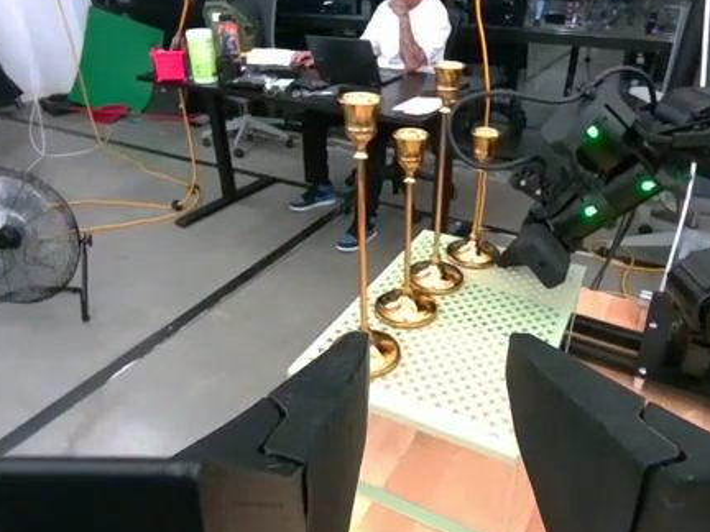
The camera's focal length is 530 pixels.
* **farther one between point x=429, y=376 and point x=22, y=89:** Point x=22, y=89
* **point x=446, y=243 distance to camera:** 2.3ft
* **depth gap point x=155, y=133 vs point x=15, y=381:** 8.3ft
